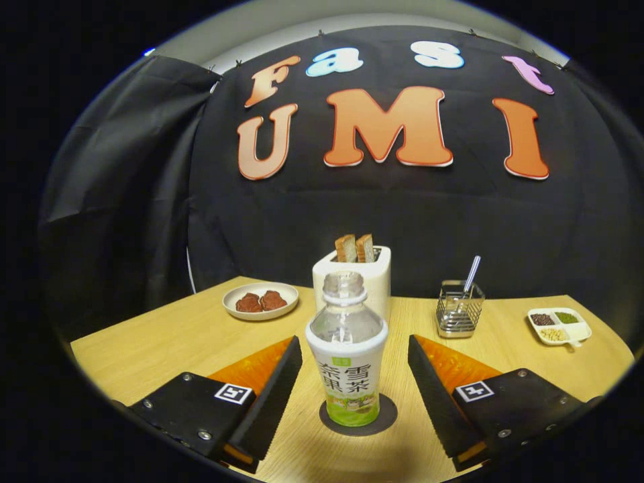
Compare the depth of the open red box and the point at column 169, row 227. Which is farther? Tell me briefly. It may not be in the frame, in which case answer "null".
null

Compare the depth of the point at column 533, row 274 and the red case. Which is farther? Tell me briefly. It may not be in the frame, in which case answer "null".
null

Give the pixel coordinates of the white toaster. It may not be in the frame, in which case answer "null".
column 376, row 276

